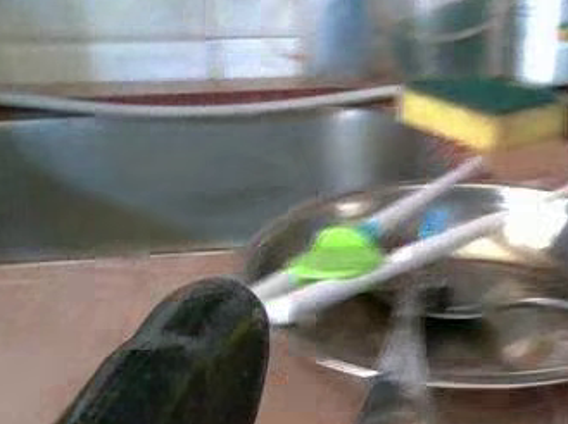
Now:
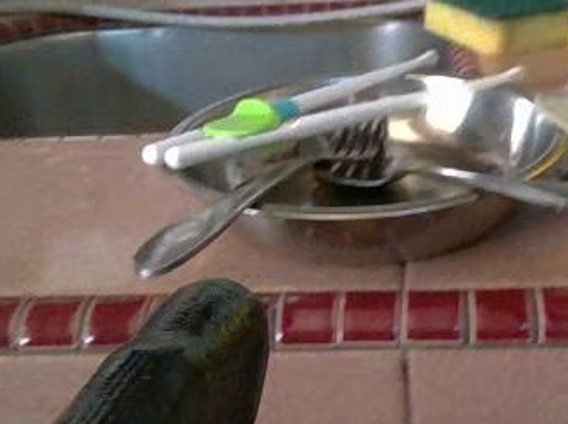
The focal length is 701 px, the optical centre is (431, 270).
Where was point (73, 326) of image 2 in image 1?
out of view
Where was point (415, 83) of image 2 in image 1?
[489, 196]
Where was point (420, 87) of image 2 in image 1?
[497, 199]
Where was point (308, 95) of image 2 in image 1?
[383, 216]
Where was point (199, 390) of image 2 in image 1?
on the gripper
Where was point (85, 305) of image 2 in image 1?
out of view
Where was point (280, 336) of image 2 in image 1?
out of view
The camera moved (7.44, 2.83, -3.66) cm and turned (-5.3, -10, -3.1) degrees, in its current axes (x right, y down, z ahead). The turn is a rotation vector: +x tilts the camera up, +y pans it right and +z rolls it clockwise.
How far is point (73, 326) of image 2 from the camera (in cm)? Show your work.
Match in image 1: out of view, so can't triangulate
Depth ≈ 20.6 cm
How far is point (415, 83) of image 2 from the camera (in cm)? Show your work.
Match in image 1: (489, 196)
Lens distortion: small
Without the rotation = (489, 196) rotated by (5.3, 10, 3.1) degrees = (623, 133)
Shift in x = 623 - 415 = 208 px
Pixels from centre = 623 - 431 = 192 px
Depth = (focal length · move right - pixels from centre · move ahead) / shift = (701 · 7.44 - 192 · (-3.66)) / 208 = (5215.44 - (-702.72)) / 208 = 5918.16 / 208 = 28.5 cm
